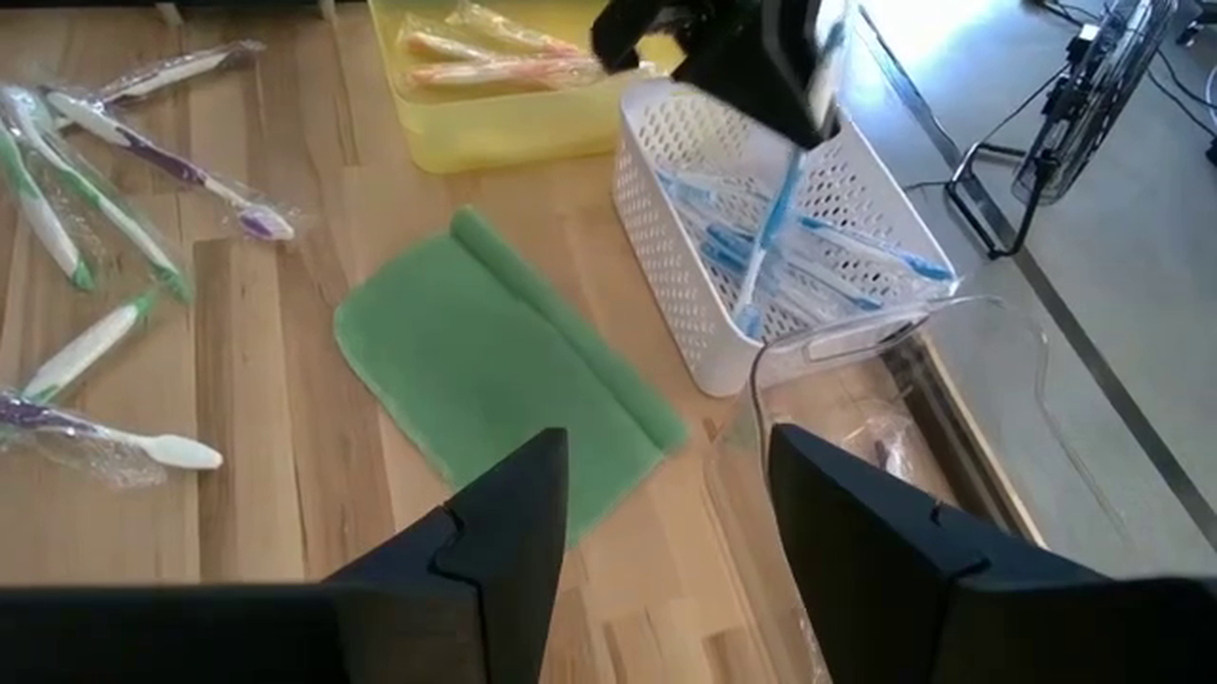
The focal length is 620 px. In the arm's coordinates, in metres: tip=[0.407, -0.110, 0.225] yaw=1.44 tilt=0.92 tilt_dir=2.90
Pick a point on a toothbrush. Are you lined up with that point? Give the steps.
Toothbrush: pixel (263, 225)
Going straight down, the gripper lands at: (577, 621)
Error right in the picture ~ -0.197 m
Error up in the picture ~ 0.207 m
Picture right, in the arm's axes = (cos(yaw), sin(yaw)) = (cos(1.44), sin(1.44)) = (0.130, 0.991)
Picture up, in the arm's axes = (-sin(yaw), cos(yaw)) = (-0.991, 0.130)
Move = error right * picture right + error up * picture up = -0.197 * (0.130, 0.991) + 0.207 * (-0.991, 0.130) = (-0.231, -0.168) m
New position = tip + move = (0.407, -0.110) + (-0.231, -0.168) = (0.176, -0.278) m
Length of the move = sqrt((-0.231)**2 + (-0.168)**2) = 0.286 m
Lined up (within 0.02 m)? 0.286 >= 0.02, so no
